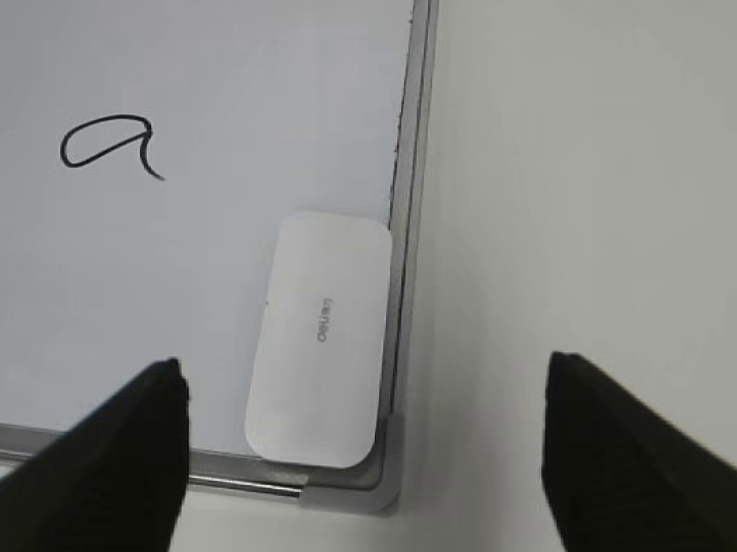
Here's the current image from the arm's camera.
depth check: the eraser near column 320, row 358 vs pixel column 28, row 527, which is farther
eraser near column 320, row 358
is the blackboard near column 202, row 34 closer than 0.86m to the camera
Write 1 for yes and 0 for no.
1
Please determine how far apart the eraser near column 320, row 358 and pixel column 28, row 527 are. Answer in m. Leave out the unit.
0.258
